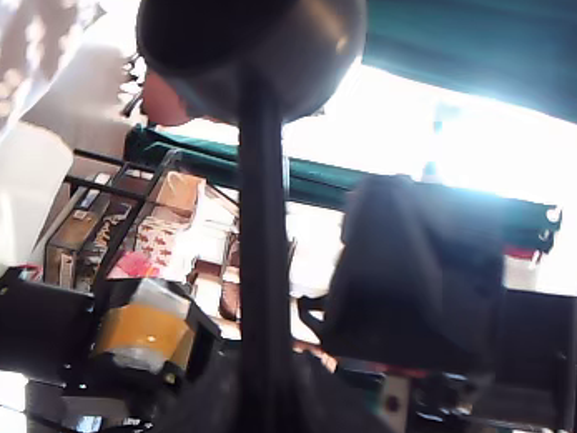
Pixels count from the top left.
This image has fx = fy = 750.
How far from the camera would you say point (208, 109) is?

15 centimetres.

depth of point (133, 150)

381 centimetres.

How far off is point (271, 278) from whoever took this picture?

12 centimetres.

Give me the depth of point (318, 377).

12 centimetres.

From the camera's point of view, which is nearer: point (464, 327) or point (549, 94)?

Point (464, 327).

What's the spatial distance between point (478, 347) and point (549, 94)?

370 centimetres.

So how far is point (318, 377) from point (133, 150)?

379 centimetres.

